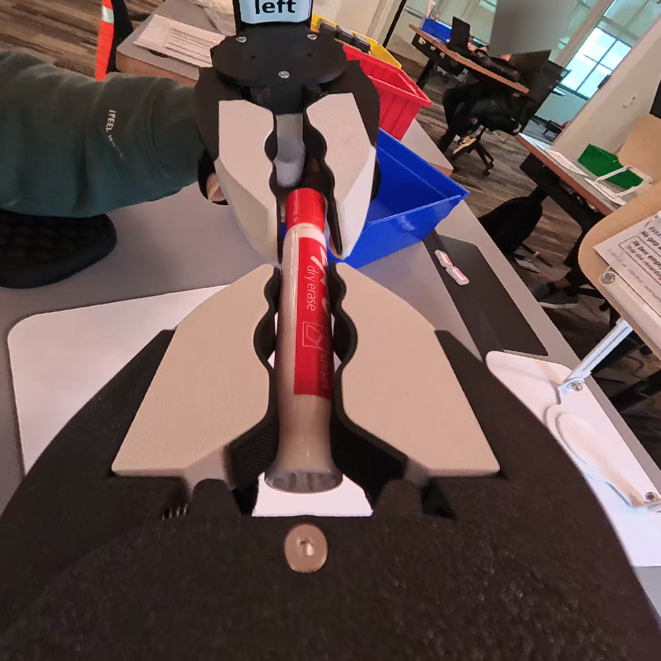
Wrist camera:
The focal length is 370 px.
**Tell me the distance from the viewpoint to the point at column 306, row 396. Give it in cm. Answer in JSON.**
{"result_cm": 9.3}

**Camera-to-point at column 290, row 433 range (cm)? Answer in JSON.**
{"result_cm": 8.7}

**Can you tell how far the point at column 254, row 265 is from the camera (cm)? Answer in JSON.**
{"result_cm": 41.7}

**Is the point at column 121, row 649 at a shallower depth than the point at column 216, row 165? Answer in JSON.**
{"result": true}

